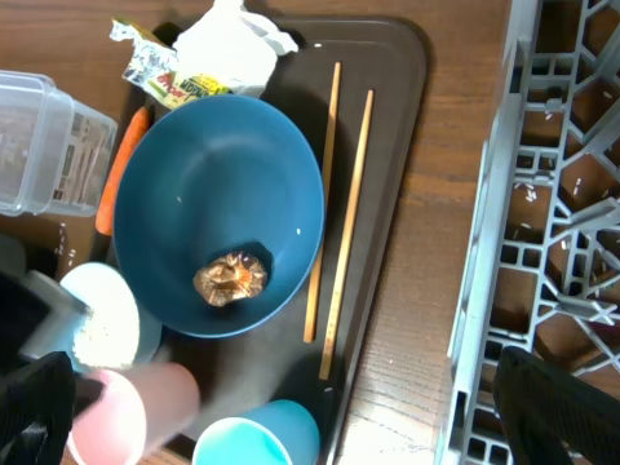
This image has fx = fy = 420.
point (460, 415) range from camera:
226 millimeters.
nearest to cam (point (465, 45)|point (572, 132)):
Point (572, 132).
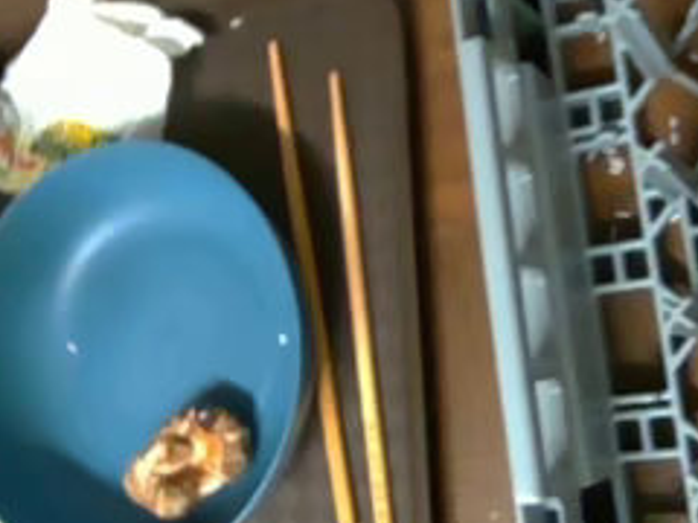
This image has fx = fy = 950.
point (449, 469) range from camera:
424 millimeters.
